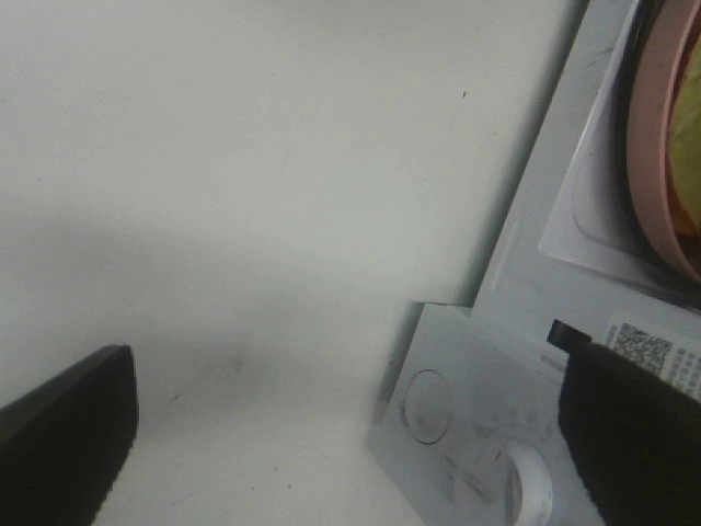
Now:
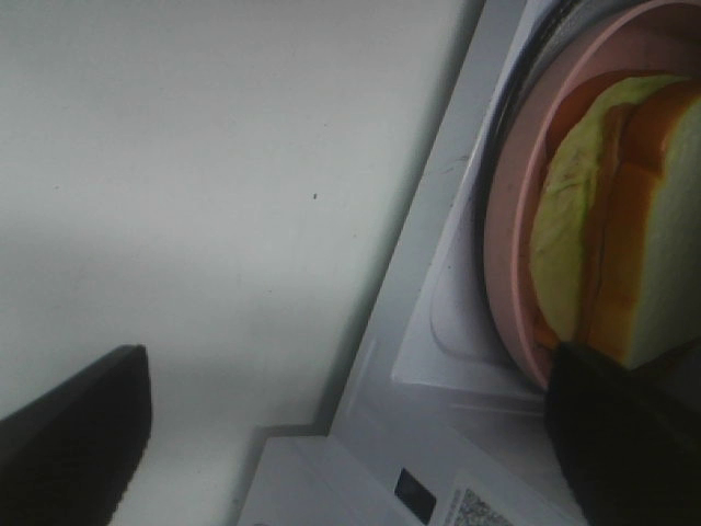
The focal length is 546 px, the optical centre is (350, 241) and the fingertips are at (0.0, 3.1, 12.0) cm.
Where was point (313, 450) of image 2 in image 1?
[465, 316]
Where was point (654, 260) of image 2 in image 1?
out of view
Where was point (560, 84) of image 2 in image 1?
out of view
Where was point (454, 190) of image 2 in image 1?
[597, 81]
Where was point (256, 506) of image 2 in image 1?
[418, 358]
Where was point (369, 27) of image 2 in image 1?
out of view
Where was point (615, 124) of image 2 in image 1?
out of view
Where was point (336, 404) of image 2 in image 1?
[478, 287]
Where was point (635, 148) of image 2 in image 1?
out of view
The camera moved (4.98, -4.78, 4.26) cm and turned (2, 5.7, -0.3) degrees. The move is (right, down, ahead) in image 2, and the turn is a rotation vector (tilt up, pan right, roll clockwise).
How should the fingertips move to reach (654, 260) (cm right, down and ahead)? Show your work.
Match in image 1: out of view, so can't triangulate
Estimated depth ≈ 25.0 cm
Right of the camera ≈ 13.7 cm
Down from the camera ≈ 0.8 cm
Offset = (right, down, depth) − fingertips = (13.7, 0.8, 25.0) − (0.0, 3.1, 12.0) = (13.7, -2.3, 13.0) cm
Would closing now pinch that exact spot? no
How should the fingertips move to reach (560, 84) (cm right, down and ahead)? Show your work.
Match in image 1: out of view, so can't triangulate
Estimated depth ≈ 22.5 cm
Right of the camera ≈ 8.5 cm
Down from the camera ≈ -6.4 cm
Offset = (right, down, depth) − fingertips = (8.5, -6.4, 22.5) − (0.0, 3.1, 12.0) = (8.5, -9.5, 10.5) cm
Would closing now pinch that exact spot? no
